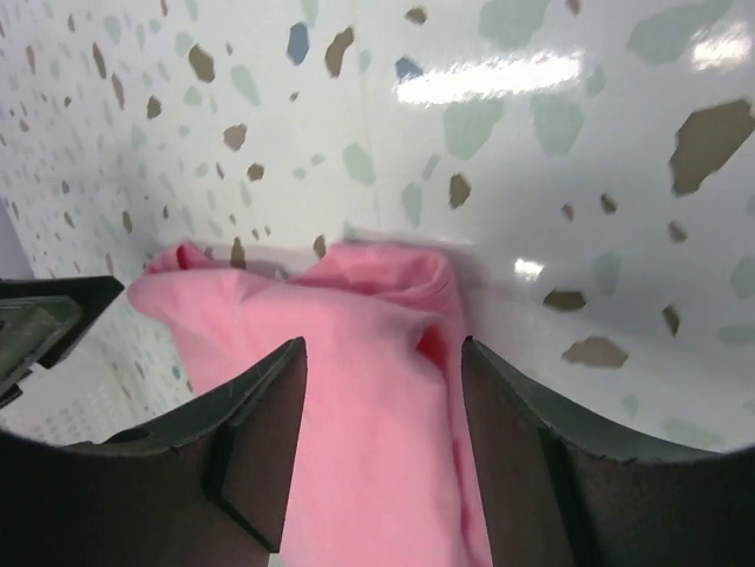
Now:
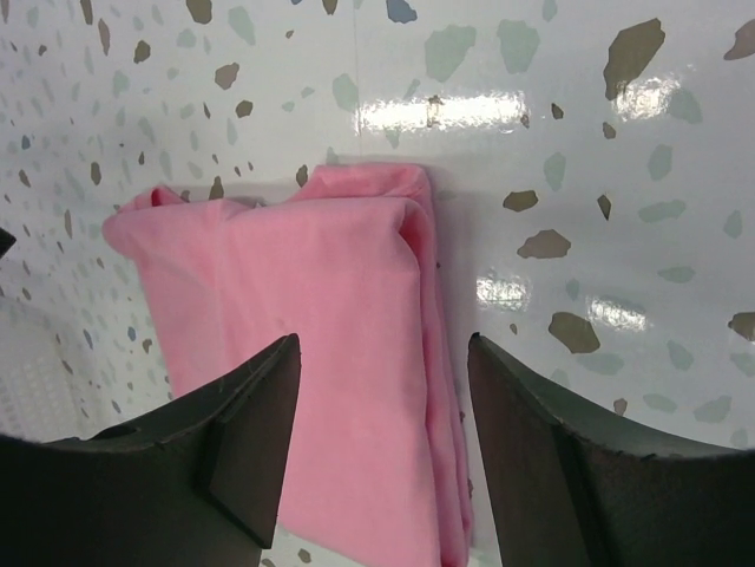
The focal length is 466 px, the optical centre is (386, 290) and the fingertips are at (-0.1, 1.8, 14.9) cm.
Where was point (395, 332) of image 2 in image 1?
[422, 443]
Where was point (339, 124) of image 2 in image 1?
[353, 196]
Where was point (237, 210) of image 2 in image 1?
[252, 289]
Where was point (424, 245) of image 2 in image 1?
[449, 355]
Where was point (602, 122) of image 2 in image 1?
[668, 221]
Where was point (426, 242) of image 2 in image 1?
[451, 353]
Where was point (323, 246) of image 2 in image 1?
[339, 344]
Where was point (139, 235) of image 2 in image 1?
[163, 300]
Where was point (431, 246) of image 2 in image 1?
[457, 353]
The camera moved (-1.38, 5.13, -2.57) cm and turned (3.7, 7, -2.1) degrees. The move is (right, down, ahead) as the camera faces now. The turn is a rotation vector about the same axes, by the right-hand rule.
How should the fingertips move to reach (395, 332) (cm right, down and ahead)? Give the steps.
Match in image 1: (422, 443)
Lens distortion: small
Corrected for the turn = (422, 443) rotated by (-3.7, -7, 2.1) degrees = (359, 477)
Parallax in y = 477 - 332 = 145 px
Pixels from centre = 477 - 290 = 187 px
Depth = (focal length * move down - pixels from centre * move ahead) / parallax = (466 * 5.13 - 187 * (-2.57)) / 145 = (2390.58 - (-480.59)) / 145 = 2871.17 / 145 = 19.8 cm
Right of the camera = (x - centre x) * depth / focal length = (395 - 386) * 19.8 / 466 = 0.4 cm
Down from the camera = (y - centre y) * depth / focal length = (332 - 290) * 19.8 / 466 = 1.8 cm
Offset = (right, down, depth) - fingertips = (0.4, 1.8, 19.8) - (-0.1, 1.8, 14.9) = (0.5, 0.0, 4.9) cm
Is that point where the fingertips would close? no
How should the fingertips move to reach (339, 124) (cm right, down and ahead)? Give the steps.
Match in image 1: (353, 196)
Lens distortion: small
Corrected for the turn = (353, 196) rotated by (-3.7, -7, 2.1) degrees = (299, 224)
Parallax in y = 224 - 124 = 100 px
Pixels from centre = 224 - 290 = -66 px
Depth = (focal length * move down - pixels from centre * move ahead) / parallax = (466 * 5.13 - (-66) * (-2.57)) / 100 = (2390.58 - 169.62) / 100 = 2220.96 / 100 = 22.2 cm
Right of the camera = (x - centre x) * depth / focal length = (339 - 386) * 22.2 / 466 = -2.2 cm
Down from the camera = (y - centre y) * depth / focal length = (124 - 290) * 22.2 / 466 = -7.9 cm
Offset = (right, down, depth) - fingertips = (-2.2, -7.9, 22.2) - (-0.1, 1.8, 14.9) = (-2.1, -9.7, 7.3) cm
Is that point where the fingertips would close? no
